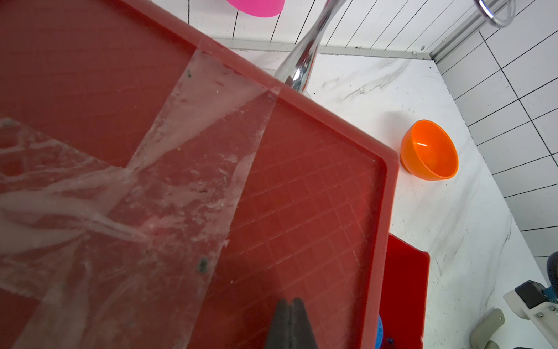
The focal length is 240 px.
Quick one: depth of point 184,67 (cm)?
Answer:
11.5 centimetres
Between point 243,19 and point 182,280, which is nearer the lens?
Answer:
point 182,280
Less than 13 centimetres from the camera: is that where point 16,279 is?
Answer:
yes
